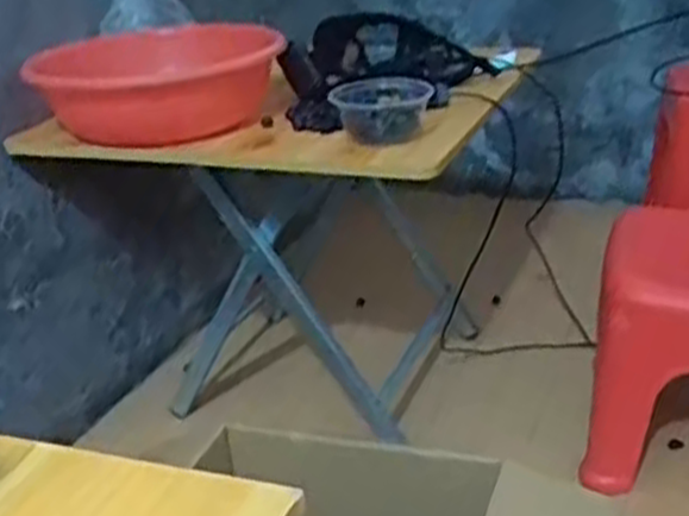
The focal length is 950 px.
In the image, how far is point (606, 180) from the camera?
2.231 metres

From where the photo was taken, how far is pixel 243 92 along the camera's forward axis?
137.2 centimetres

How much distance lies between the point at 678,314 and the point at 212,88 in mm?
716

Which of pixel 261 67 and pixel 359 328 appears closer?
pixel 261 67

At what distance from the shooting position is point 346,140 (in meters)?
1.215

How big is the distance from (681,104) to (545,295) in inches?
18.56

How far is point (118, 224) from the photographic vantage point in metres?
1.616

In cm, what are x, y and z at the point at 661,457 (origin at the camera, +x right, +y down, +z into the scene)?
(48.4, 30.5, 143.5)

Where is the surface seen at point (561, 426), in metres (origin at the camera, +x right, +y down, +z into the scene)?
(0.375, 0.291, 1.631)

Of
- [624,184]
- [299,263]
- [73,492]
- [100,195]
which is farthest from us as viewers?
[624,184]

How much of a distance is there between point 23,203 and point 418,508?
0.767 meters

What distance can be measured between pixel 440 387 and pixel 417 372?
0.083 meters

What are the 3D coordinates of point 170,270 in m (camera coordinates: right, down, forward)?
(-0.319, 0.023, 1.765)

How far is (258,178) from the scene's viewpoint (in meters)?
1.350

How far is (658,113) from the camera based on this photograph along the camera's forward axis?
1.829 m

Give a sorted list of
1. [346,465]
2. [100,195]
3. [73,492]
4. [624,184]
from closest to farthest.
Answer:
[73,492], [346,465], [100,195], [624,184]

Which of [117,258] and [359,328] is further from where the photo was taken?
[359,328]

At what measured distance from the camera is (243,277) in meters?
1.466

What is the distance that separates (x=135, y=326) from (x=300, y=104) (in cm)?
58.9

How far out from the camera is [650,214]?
1413 mm

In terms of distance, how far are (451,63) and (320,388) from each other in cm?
58.6

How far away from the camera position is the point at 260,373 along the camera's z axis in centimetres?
161.1
